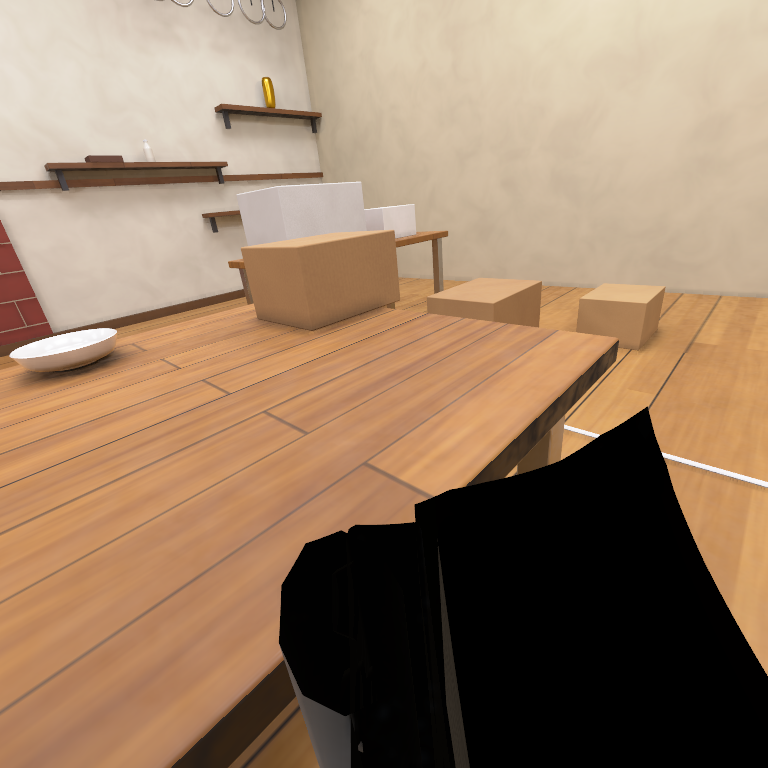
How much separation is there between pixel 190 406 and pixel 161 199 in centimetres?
512.3

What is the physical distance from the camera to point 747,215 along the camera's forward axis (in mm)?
3029

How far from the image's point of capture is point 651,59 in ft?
10.101

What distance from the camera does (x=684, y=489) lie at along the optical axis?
4.375 ft

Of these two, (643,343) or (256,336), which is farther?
(643,343)

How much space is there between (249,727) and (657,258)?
4.359 m

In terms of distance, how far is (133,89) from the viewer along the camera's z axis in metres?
4.177

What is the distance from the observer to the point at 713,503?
126.5cm

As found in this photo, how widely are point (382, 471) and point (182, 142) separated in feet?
18.554

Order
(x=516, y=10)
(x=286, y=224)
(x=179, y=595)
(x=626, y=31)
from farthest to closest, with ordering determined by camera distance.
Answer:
(x=516, y=10) > (x=626, y=31) > (x=286, y=224) > (x=179, y=595)

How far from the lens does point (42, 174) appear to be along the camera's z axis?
3820mm

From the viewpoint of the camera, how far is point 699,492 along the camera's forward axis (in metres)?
1.314

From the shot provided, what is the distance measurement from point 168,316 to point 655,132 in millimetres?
5277

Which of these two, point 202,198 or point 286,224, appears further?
point 202,198

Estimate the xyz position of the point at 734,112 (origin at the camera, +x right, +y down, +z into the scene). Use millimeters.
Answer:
(2578, -1997, 2882)

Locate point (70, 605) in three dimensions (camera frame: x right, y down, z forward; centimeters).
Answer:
(-22.6, 16.0, 28.3)

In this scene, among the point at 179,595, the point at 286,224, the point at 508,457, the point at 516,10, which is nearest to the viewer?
the point at 179,595

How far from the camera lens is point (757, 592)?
0.988 meters

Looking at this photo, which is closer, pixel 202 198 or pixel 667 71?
pixel 667 71

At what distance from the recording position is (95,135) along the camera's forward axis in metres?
4.038

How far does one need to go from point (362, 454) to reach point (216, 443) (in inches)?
7.30

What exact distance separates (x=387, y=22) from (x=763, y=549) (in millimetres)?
5734

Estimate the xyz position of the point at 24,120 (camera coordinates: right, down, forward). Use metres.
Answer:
(-3.354, -2.458, 3.655)
